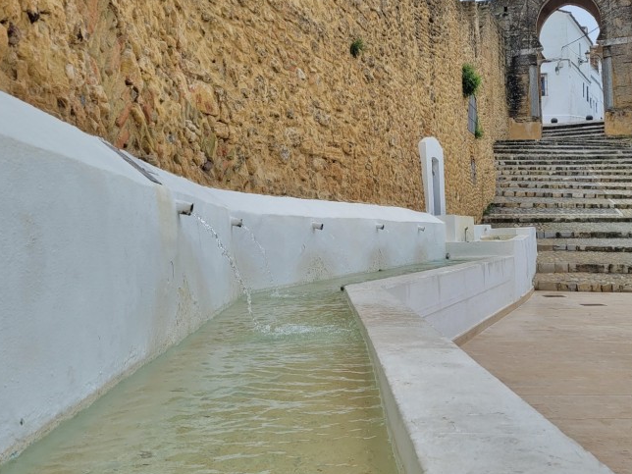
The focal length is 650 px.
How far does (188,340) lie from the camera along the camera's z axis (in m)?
3.19

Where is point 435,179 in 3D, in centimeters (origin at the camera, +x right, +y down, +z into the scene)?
(221, -107, 1193)

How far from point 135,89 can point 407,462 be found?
306cm

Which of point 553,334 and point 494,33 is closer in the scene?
point 553,334

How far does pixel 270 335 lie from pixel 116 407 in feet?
3.82

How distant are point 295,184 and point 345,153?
163 cm

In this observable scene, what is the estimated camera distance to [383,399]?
1.85 m

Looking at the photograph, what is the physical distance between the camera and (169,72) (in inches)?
172

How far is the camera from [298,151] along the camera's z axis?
666 centimetres

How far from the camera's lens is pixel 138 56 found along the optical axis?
3844 millimetres

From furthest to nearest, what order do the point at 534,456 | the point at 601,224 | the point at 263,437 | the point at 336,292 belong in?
the point at 601,224 > the point at 336,292 > the point at 263,437 > the point at 534,456

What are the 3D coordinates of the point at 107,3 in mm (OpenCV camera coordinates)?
(-1105, -1242, 3498)

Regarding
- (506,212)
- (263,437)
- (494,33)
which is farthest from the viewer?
(494,33)

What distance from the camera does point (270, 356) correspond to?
2658 millimetres

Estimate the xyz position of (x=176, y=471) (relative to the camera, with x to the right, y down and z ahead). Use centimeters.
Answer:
(-32, 54, 151)

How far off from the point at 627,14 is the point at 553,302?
20.4 metres

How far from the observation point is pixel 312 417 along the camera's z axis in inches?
73.1

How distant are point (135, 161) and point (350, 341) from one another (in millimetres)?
1342

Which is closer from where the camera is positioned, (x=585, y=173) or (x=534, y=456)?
(x=534, y=456)

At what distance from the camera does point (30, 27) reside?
259 cm

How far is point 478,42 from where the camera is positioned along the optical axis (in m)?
18.5

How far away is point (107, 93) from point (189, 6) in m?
1.82

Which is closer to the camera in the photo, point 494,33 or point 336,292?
point 336,292
